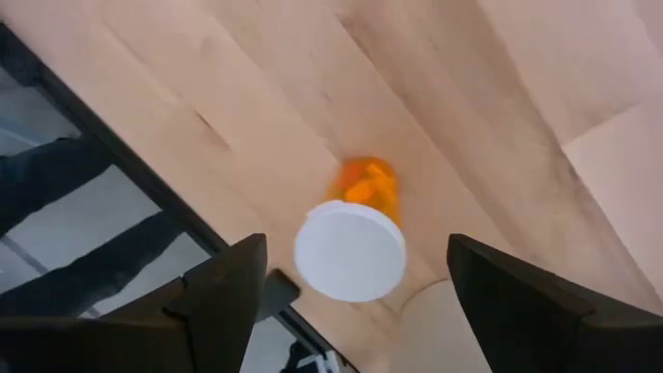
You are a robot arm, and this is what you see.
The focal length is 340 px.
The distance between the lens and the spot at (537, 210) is 178 mm.
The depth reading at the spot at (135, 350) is 46 mm.
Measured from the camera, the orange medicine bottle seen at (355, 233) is 128 mm away.
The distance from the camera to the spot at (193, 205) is 227 mm.
